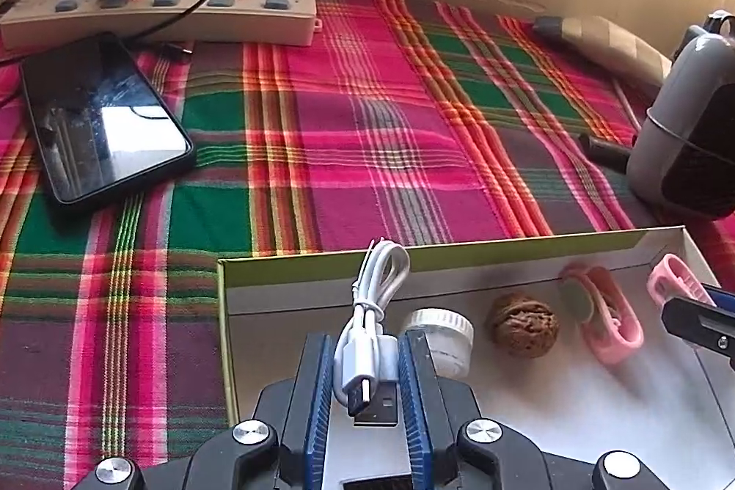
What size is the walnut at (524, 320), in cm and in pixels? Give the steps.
Real size ≈ 2.4 cm
Edges: (509, 353), (535, 298)
Size in the image = √((535 − 509)² + (353 − 298)²) = 61 px
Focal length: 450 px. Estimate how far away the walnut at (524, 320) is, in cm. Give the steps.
Depth = focal length × real size / size in the image = 450 × 2.4 / 61 = 17.7 cm
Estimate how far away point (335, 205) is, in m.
0.21
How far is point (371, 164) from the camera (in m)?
0.24
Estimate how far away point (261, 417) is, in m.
0.09
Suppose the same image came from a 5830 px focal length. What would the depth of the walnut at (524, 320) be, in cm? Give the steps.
Depth = focal length × real size / size in the image = 5830 × 2.4 / 61 = 229.4 cm
